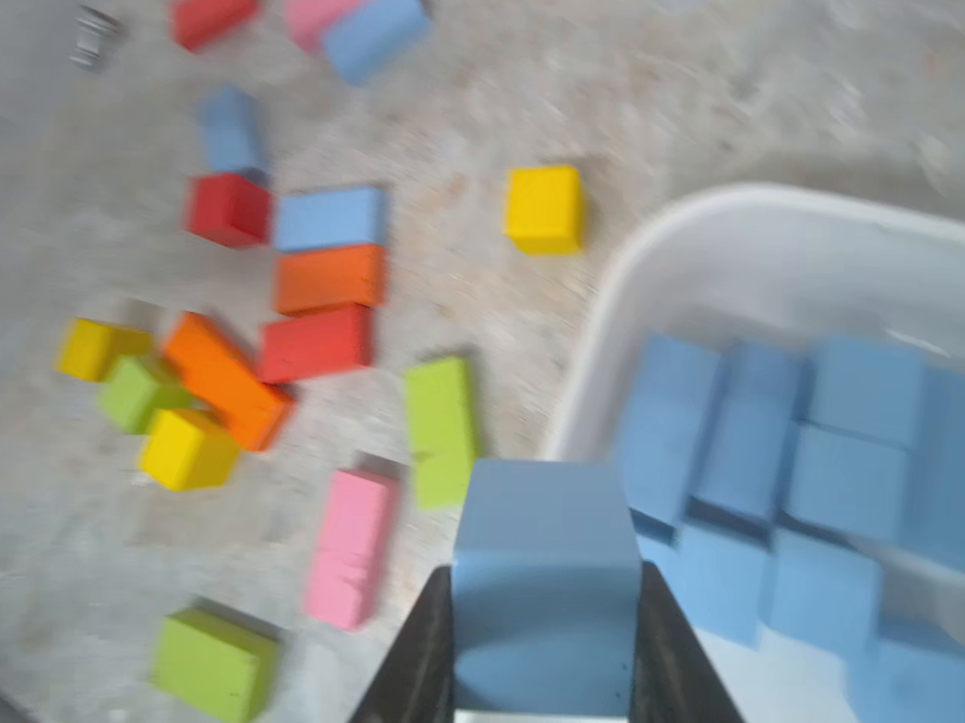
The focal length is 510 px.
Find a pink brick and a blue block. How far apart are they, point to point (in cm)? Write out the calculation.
Pink brick: at (361, 492), depth ≈ 24.5 cm
Blue block: at (387, 23), depth ≈ 29.9 cm
Gap in the image plane ≈ 23.5 cm
Depth gap = 29.9 − 24.5 = 5.4 cm
Distance = √(gap in the image plane² + depth gap²) = √(23.5² + 5.4²) = 24.1 cm
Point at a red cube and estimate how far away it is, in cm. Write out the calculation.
Location: (229, 214)
Opposite edges: (190, 205), (269, 214)
Apparent size = √((269 − 190)² + (214 − 205)²) = 80 px
Actual size ≈ 4.4 cm
Depth = focal length × actual size ÷ apparent size = 510 × 4.4 ÷ 80 = 28.1 cm
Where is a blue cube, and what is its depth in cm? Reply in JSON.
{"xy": [848, 477], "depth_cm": 17.3}
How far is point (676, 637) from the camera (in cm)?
7.2
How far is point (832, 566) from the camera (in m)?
0.168
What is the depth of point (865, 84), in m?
0.228
